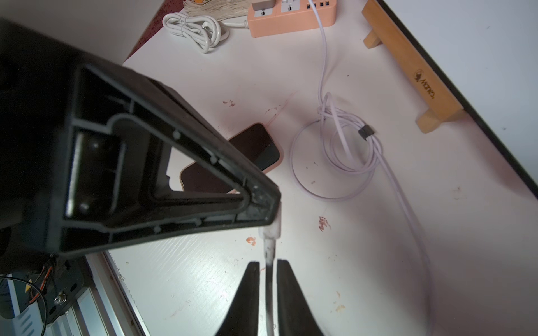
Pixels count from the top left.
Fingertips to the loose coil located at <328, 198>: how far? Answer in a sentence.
The Euclidean distance from the gripper fingertips to the loose coil located at <328, 198> is 16.7 cm.
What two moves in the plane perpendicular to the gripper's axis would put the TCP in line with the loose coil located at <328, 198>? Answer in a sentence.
To center the loose coil located at <328, 198> on the tool axis, the gripper moves 7.9 cm to the right and 5.5 cm down.
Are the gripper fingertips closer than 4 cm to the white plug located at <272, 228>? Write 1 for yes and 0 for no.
1
